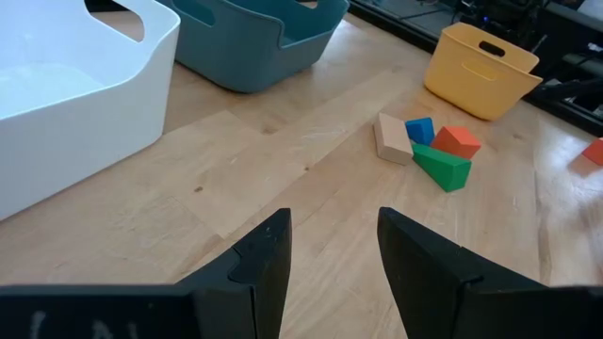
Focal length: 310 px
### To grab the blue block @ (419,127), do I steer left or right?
Right

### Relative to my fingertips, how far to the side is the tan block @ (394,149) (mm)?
70 millimeters right

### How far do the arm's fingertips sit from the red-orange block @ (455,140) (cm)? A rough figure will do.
Roughly 23 centimeters

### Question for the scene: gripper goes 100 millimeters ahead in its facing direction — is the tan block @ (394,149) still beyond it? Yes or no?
Yes

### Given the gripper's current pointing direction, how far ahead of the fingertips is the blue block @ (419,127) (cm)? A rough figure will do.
Roughly 22 centimeters

